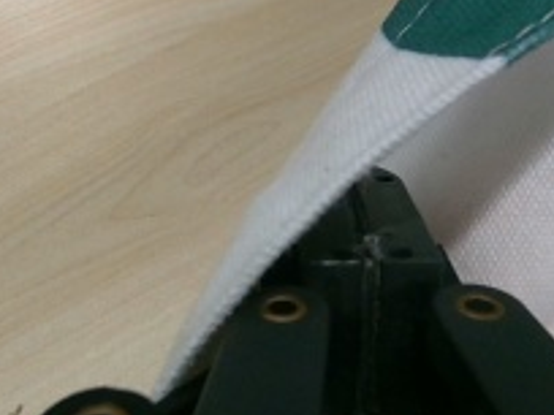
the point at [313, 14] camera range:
21 cm
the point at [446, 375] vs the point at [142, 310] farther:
the point at [142, 310]
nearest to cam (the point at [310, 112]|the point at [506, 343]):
the point at [506, 343]
